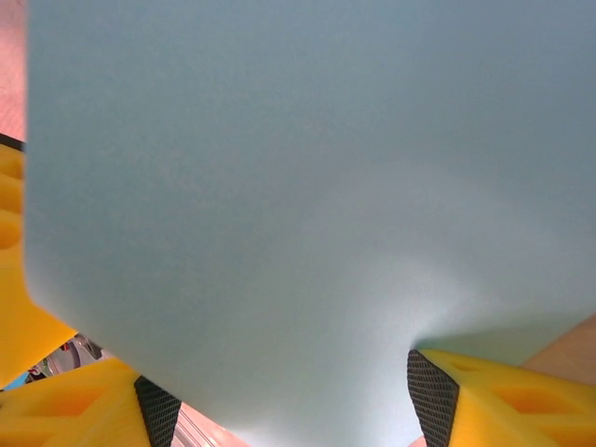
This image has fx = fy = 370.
### Give the depth of pixel (x=155, y=320) relative to the camera. Give it in mm.
79 mm.

### Find the depth of pixel (x=505, y=355). Give it in mm.
74 mm.

### What distance is pixel (x=537, y=391) from the camera at? Give it in mm.
69 mm.

